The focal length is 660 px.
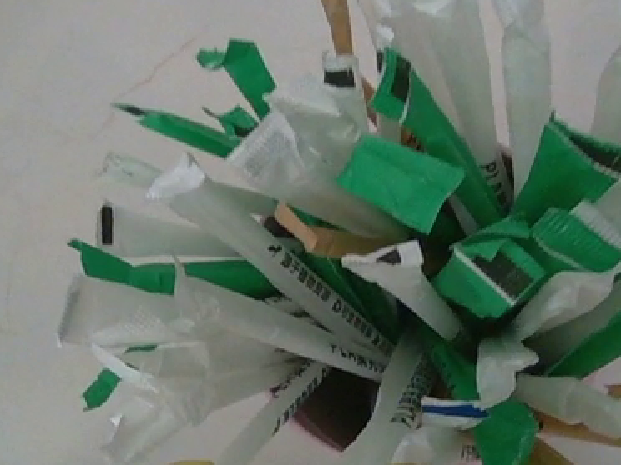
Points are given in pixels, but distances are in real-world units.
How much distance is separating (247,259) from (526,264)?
6.3cm

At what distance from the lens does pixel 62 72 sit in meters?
0.484

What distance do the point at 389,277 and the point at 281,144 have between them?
36mm

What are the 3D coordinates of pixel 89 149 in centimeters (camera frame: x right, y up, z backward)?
(-15.4, 5.8, -45.4)

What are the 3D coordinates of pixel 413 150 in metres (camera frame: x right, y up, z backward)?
(0.021, 0.016, -0.134)

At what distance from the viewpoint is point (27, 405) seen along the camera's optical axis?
1.346 ft

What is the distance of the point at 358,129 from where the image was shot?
0.137 m

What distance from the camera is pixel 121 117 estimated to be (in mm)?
452

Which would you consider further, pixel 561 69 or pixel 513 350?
pixel 561 69

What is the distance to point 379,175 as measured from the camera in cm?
13.2

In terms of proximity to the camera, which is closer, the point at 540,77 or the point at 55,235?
the point at 540,77

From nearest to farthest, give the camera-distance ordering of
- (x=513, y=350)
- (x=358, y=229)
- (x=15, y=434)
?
(x=513, y=350), (x=358, y=229), (x=15, y=434)

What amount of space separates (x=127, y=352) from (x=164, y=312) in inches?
0.44

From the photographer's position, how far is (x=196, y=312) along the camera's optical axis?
0.455 feet

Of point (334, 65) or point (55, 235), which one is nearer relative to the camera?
point (334, 65)

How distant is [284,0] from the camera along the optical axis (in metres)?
0.433

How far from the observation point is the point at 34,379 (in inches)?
16.31

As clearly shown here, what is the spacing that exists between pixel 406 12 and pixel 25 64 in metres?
0.439

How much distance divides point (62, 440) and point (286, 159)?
32.9cm

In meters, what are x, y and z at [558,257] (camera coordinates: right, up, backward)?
(0.042, -0.004, -0.113)

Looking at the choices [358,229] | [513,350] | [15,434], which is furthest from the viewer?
[15,434]

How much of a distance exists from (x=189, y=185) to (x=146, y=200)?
29.1 centimetres

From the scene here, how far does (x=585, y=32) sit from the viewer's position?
358 mm
